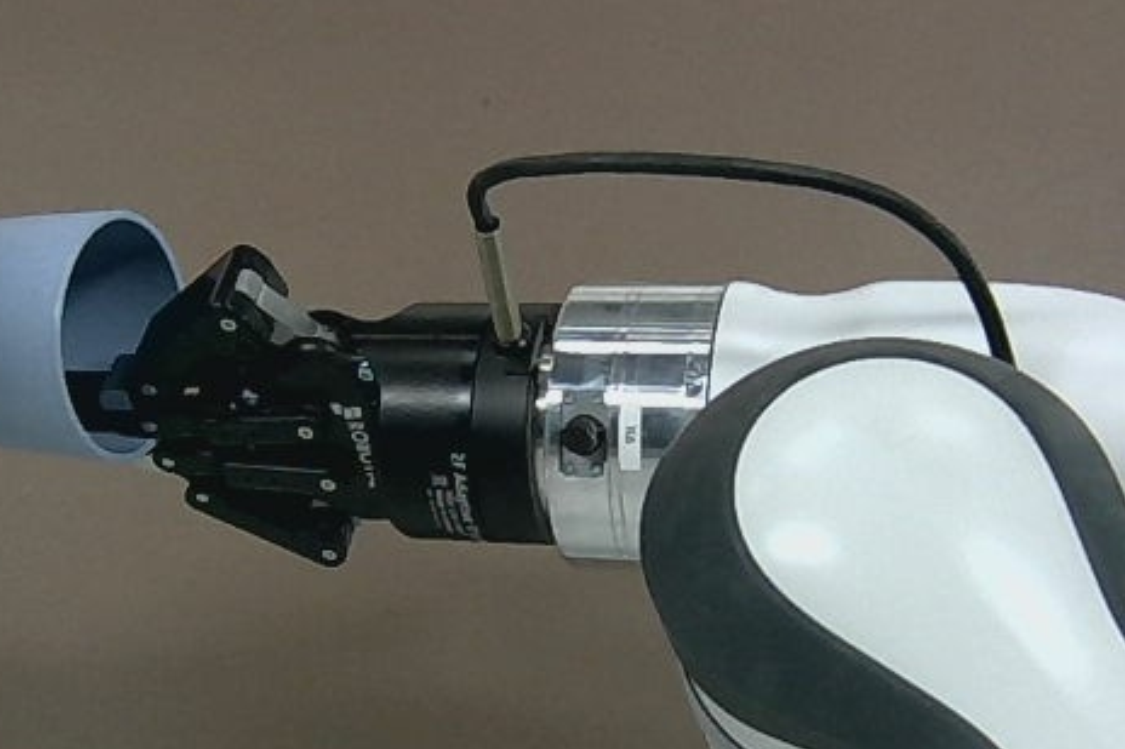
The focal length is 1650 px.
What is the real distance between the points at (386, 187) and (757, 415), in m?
0.55
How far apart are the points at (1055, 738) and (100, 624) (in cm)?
61.0
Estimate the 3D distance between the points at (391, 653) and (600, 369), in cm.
40.2
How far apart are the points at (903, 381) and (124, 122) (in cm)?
62.2
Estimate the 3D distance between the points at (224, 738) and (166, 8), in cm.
38.7
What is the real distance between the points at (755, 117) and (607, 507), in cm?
46.4
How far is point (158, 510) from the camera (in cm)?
85.1
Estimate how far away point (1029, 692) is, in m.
0.32
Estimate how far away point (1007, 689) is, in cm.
32.1
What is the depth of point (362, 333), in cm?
50.2
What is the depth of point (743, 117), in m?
0.87
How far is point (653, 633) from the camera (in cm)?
84.7
